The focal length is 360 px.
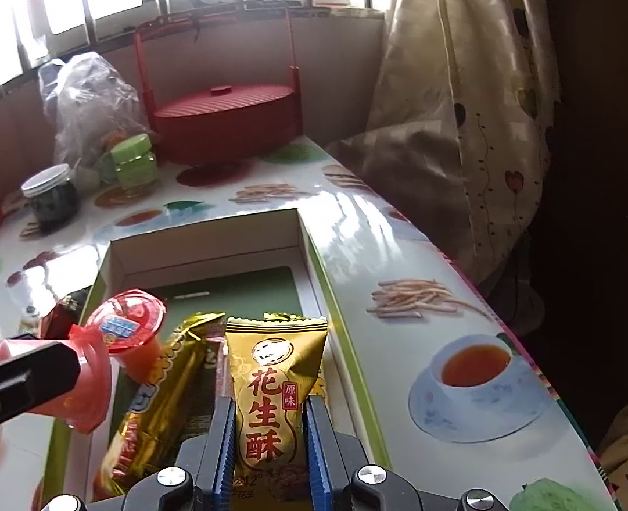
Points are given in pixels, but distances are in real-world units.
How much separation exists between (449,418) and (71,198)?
458 millimetres

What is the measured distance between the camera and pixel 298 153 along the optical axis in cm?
46.9

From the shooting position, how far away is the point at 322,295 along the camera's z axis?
8.33 inches

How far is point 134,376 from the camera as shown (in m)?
0.173

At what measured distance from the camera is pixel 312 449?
0.087m

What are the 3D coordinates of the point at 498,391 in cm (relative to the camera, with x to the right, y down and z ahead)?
(10.7, 7.1, 17.2)

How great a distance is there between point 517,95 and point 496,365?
52.7 centimetres

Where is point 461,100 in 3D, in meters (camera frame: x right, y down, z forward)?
(0.259, -0.274, 0.542)

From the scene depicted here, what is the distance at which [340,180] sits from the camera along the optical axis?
0.385m

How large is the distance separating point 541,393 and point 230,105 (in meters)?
0.451

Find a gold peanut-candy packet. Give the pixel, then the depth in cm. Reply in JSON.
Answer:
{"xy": [273, 383], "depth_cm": 10.8}

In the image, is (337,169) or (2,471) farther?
(337,169)

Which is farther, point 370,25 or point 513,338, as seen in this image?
point 370,25

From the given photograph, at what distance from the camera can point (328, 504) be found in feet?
0.211

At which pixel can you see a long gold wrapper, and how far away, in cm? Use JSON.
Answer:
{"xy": [157, 401], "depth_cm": 14.7}

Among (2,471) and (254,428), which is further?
(2,471)

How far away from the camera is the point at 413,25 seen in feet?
1.973

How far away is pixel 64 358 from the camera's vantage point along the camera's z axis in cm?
9.4

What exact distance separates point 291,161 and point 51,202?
0.308 m
